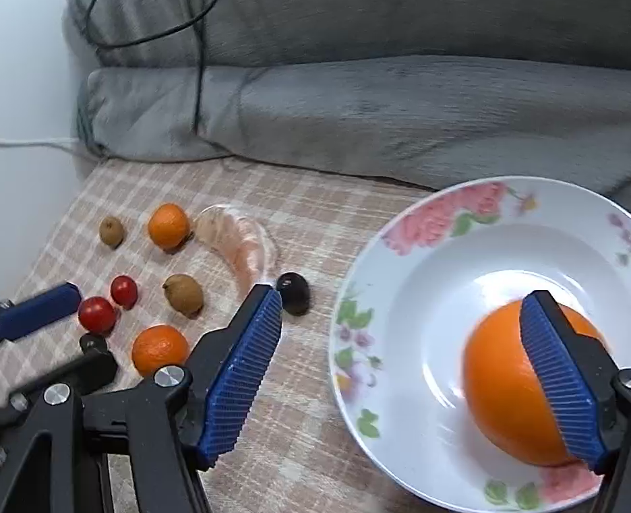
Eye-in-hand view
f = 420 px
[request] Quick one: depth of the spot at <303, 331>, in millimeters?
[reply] 258
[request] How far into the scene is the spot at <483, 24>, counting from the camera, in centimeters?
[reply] 20.7
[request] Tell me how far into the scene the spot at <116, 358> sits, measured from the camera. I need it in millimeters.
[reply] 301
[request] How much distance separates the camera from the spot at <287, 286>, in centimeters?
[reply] 25.5
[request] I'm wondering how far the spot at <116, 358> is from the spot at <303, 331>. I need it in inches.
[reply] 6.4
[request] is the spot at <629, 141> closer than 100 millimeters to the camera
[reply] no
